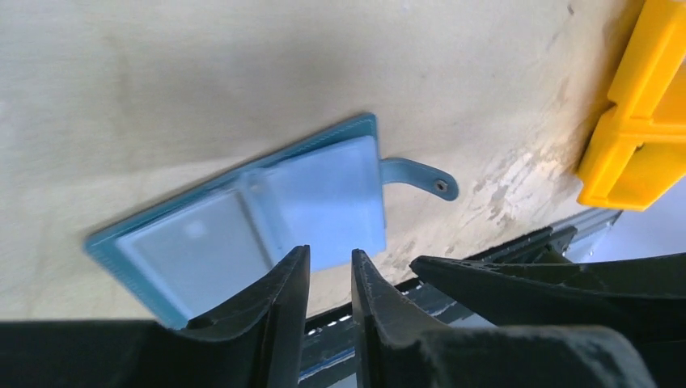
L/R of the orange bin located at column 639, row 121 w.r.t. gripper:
Right
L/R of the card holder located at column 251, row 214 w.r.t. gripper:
Left
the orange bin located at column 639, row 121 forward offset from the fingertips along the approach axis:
18.1 centimetres
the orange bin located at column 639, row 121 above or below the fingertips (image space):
Above
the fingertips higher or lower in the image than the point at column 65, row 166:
Lower
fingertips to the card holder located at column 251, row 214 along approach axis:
3.6 centimetres
